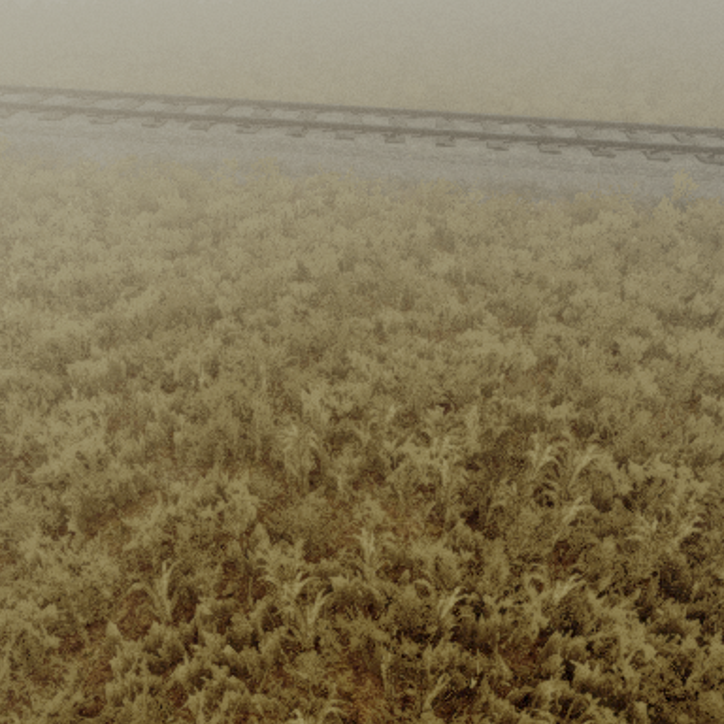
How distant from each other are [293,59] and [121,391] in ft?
61.8

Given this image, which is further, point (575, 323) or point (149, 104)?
point (149, 104)

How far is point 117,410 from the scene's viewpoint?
21.5 feet

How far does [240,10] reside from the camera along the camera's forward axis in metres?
31.3

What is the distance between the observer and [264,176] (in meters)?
11.5

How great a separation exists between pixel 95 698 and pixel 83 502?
1.73 meters

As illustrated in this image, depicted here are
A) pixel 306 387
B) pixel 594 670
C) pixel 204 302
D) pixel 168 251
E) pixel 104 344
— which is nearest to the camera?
pixel 594 670

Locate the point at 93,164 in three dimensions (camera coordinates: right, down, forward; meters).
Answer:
(-5.39, -3.92, 11.85)

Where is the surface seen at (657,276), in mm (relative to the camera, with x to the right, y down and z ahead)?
(4171, -1206, 8890)

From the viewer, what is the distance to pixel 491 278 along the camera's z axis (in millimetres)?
8837

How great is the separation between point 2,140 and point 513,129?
11077 mm

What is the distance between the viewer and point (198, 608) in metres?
4.56

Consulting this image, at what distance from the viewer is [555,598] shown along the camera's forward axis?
469 cm

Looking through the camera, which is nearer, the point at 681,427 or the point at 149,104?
the point at 681,427

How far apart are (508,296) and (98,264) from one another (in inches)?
225

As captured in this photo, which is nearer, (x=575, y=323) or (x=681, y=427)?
(x=681, y=427)

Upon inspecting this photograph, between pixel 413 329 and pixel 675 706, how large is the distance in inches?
210

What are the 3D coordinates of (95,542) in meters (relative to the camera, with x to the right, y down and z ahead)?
(-2.26, 1.52, 4.92)

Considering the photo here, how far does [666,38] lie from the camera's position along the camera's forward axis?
2815 cm

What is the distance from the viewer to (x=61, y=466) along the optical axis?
5120 mm

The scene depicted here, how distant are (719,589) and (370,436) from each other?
2.97 meters

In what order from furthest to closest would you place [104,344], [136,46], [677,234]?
1. [136,46]
2. [677,234]
3. [104,344]

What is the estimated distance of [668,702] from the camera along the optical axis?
4.11 m
